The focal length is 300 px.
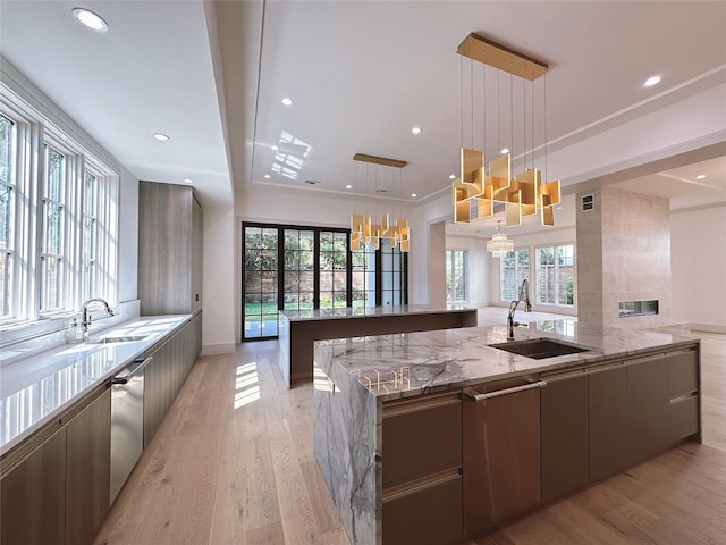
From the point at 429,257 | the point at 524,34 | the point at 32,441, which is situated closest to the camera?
the point at 32,441

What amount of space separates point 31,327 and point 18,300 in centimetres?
24

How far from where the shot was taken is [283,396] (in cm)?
344

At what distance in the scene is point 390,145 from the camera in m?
4.19

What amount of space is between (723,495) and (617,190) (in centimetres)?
490

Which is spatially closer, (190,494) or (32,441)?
(32,441)

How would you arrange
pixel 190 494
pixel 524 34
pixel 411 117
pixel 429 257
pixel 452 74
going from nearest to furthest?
pixel 190 494 → pixel 524 34 → pixel 452 74 → pixel 411 117 → pixel 429 257

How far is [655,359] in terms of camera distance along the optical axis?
2059mm

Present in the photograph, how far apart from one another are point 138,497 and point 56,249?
223cm

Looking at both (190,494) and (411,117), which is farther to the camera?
(411,117)

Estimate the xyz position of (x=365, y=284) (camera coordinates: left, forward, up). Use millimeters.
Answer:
(-69, 7324, -289)

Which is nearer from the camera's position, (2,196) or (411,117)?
(2,196)

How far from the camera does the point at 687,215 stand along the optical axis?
7.24 m

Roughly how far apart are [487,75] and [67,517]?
393 centimetres

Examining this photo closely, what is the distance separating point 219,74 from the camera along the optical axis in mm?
2221

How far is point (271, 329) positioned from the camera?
21.2 feet

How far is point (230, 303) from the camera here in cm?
544

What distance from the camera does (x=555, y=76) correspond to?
106 inches

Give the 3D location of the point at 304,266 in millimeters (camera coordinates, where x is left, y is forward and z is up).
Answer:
(1286, 6652, 137)

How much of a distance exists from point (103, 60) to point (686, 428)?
15.4ft

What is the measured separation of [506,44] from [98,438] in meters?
3.67

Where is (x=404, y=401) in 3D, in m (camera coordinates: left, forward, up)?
(-0.18, 1.29, -0.55)

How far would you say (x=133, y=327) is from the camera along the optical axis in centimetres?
317
